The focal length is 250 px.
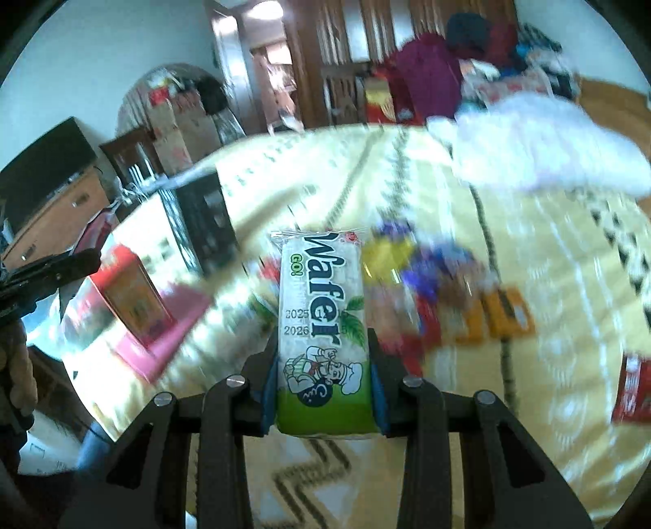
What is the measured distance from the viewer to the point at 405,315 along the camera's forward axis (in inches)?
11.61

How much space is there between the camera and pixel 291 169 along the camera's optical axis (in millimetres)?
767

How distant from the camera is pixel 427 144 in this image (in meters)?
0.816

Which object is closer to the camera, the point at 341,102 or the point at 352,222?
the point at 352,222

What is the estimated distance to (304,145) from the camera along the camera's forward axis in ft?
3.106

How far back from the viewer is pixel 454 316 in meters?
0.285

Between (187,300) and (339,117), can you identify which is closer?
(187,300)

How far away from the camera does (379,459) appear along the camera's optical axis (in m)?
0.188

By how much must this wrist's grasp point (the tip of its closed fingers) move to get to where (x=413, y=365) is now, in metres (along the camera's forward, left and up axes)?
(0.130, -0.100, -0.073)

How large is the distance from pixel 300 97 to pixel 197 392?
220.8 cm

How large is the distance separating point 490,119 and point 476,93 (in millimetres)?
658

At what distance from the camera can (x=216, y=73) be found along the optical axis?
5.264 feet

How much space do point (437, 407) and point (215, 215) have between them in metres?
0.434

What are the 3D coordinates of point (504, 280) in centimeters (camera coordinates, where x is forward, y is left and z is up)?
(32.3, -28.5, -1.7)

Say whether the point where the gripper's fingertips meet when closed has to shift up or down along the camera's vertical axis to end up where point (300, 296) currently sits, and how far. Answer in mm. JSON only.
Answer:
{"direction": "up", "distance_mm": 25}

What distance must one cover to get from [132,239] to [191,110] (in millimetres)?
1426

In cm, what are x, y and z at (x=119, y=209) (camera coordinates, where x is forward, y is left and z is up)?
(110.9, 125.2, 37.3)

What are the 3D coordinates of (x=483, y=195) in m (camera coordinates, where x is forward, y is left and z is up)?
(0.510, -0.395, 0.186)

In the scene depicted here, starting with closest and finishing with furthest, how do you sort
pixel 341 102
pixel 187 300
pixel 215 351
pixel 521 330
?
pixel 521 330 < pixel 215 351 < pixel 187 300 < pixel 341 102

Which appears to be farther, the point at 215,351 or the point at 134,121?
the point at 134,121

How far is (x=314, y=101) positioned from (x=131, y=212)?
1.622m

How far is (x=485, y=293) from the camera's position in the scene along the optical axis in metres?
0.295

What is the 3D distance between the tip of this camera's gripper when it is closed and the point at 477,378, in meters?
0.221

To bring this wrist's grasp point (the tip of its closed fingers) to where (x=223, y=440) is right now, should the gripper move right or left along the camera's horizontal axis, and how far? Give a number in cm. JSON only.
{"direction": "left", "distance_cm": 2.7}

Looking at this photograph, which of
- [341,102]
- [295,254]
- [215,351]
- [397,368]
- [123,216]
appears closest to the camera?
[397,368]

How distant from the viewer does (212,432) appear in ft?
0.169

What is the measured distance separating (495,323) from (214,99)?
7.730 feet
